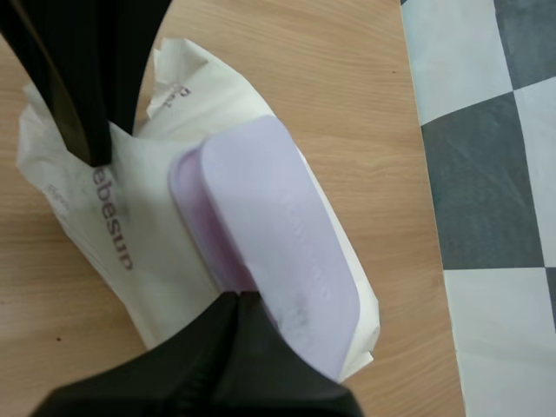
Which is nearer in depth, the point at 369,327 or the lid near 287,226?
Closer: the lid near 287,226
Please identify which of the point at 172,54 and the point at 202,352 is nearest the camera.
That would be the point at 202,352.
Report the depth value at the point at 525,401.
Approximately 282 millimetres.
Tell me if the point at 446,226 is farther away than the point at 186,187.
Yes.
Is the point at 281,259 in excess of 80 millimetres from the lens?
Yes.
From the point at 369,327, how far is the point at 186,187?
About 127 millimetres.
